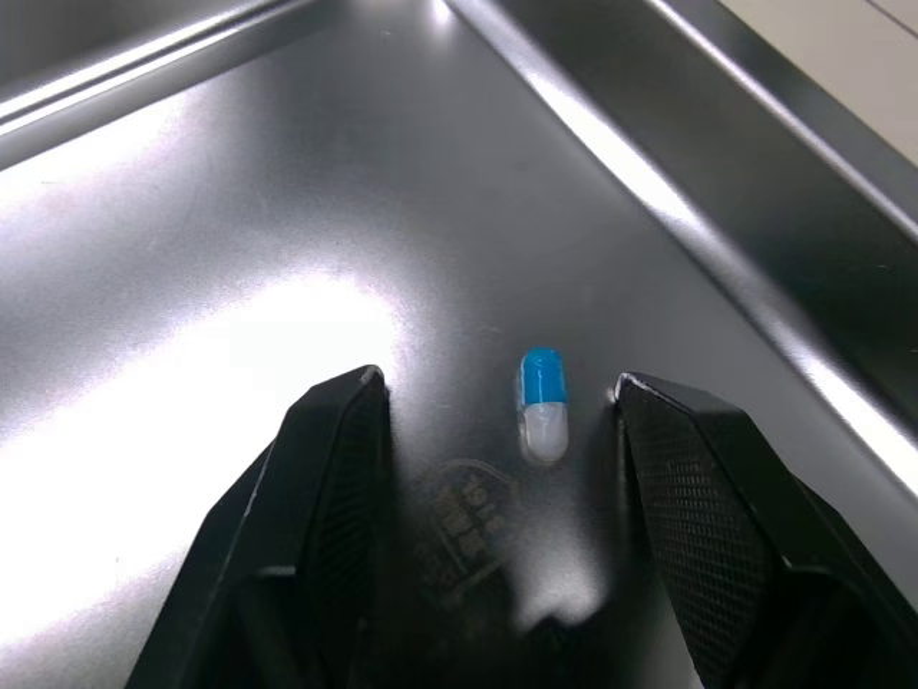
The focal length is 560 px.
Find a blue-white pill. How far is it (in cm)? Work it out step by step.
Pixel: (542, 394)
Edge pixels: (540, 348), (547, 462)
Apparent size = √((547 - 540)² + (462 - 348)²) = 114 px
Real size ≈ 2.1 cm
Distance = focal length × real size / apparent size = 560 × 2.1 / 114 = 10.3 cm
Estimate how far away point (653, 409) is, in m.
0.095
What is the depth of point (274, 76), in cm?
13.1
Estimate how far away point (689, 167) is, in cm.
11.8
